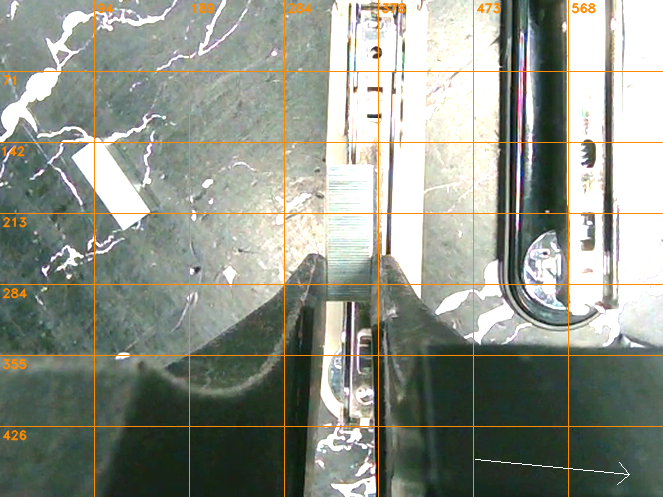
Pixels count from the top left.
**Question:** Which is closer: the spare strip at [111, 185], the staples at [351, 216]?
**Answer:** the staples

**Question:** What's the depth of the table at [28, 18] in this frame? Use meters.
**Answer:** 0.197 m

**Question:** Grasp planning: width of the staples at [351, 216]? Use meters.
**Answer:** 0.013 m

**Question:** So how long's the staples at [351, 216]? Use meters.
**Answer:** 0.037 m

